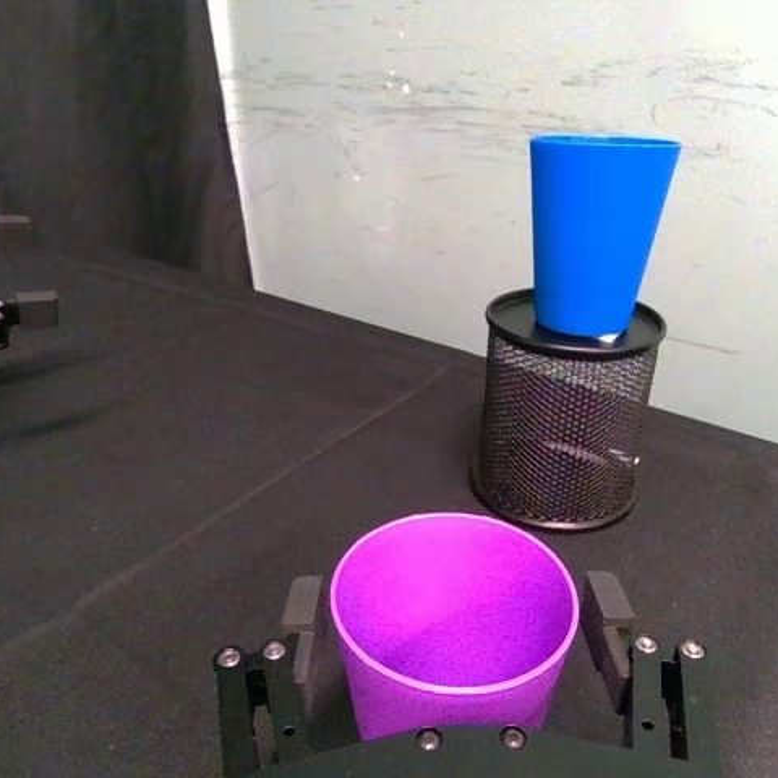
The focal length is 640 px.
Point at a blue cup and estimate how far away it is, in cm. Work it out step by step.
Pixel: (597, 187)
Edges: (605, 138), (605, 336)
Apparent size = 336 − 138 = 198 px
Actual size ≈ 8.5 cm
Depth = focal length × actual size ÷ apparent size = 640 × 8.5 ÷ 198 = 27.5 cm
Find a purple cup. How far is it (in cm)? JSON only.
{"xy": [453, 607], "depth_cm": 17.3}
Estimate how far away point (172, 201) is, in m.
0.921
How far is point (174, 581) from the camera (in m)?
0.278
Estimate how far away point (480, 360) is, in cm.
50.0
